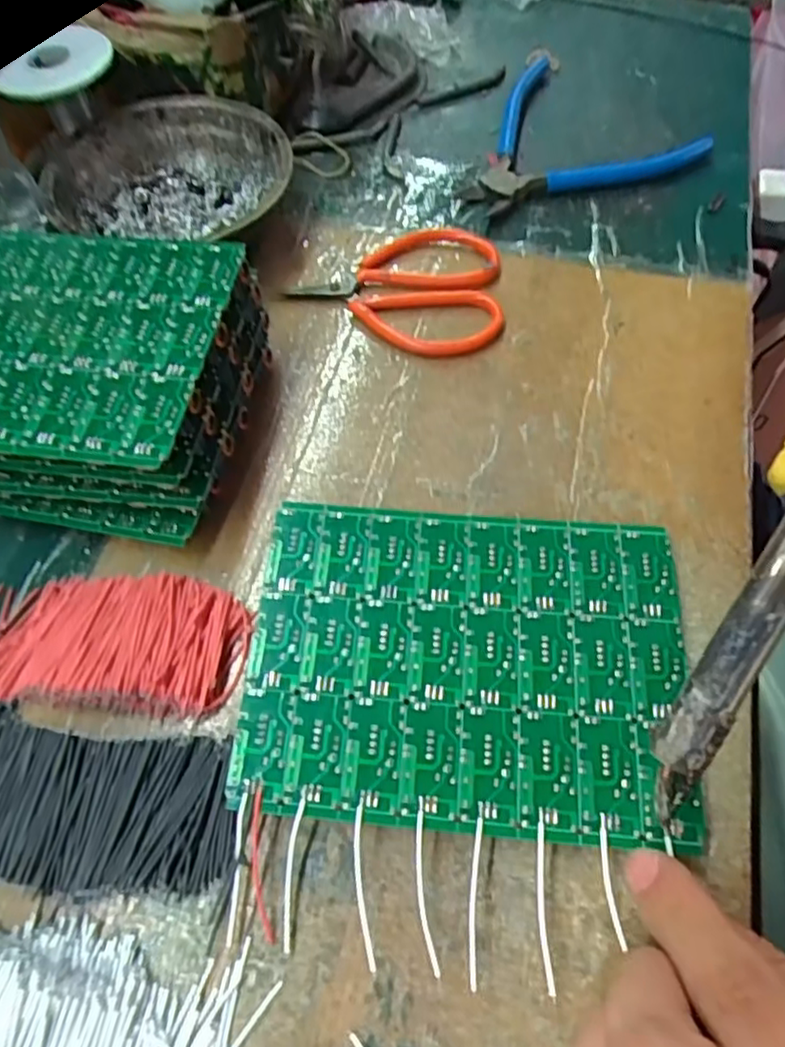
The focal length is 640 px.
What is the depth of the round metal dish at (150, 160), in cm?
35.6
